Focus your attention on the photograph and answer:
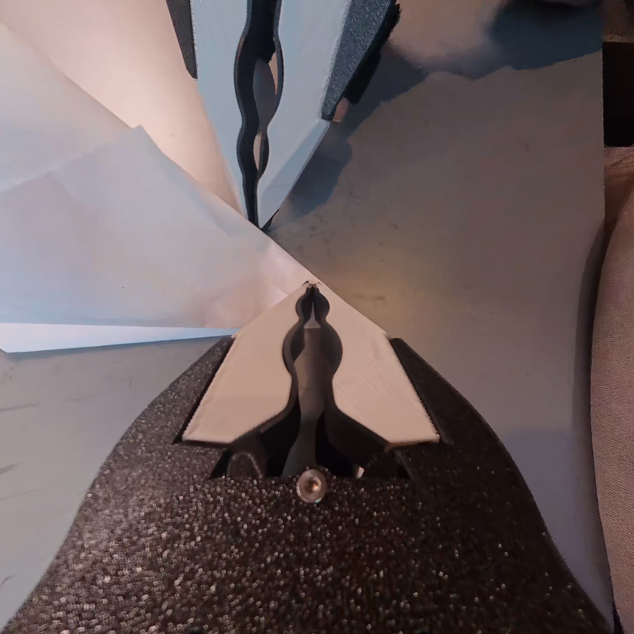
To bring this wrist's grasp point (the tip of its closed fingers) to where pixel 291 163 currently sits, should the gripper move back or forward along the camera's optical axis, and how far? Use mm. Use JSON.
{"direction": "back", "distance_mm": 25}

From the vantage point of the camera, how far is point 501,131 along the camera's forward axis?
17.6 cm

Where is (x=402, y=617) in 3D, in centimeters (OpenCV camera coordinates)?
(1.2, 4.3, 3.8)

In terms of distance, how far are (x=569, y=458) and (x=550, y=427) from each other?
1.7 cm

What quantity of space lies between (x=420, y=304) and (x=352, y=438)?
0.343 feet

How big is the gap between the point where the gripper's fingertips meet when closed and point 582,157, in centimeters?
19.5

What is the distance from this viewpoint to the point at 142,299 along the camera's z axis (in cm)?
12.9

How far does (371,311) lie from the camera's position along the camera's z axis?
0.152m

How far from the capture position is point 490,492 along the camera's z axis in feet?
0.181

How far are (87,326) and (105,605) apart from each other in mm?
143

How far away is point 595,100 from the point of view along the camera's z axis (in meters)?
0.181

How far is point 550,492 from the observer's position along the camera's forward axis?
0.133 m

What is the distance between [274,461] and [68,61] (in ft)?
0.977

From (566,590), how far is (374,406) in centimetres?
4.3

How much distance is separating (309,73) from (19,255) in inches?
5.17

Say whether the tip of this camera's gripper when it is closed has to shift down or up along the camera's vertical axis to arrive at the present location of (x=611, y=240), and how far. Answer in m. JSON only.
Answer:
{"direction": "up", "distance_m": 0.028}

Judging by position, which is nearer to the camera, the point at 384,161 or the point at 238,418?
the point at 238,418

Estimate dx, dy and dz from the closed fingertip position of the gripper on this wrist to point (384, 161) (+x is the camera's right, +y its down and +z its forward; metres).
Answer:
(0.043, -0.086, 0.019)

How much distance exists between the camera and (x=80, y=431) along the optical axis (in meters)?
0.138

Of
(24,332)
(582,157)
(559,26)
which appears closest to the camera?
(24,332)

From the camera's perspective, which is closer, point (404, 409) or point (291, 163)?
point (404, 409)

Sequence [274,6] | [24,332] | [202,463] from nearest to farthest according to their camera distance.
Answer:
[202,463] < [274,6] < [24,332]

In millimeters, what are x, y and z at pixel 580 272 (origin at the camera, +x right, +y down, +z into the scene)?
(155, -26, 157)

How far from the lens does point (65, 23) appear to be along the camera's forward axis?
0.192 m

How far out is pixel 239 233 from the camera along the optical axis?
156mm

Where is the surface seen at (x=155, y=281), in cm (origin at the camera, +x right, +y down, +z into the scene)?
(-8.0, -1.8, 13.2)

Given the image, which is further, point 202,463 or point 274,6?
point 274,6
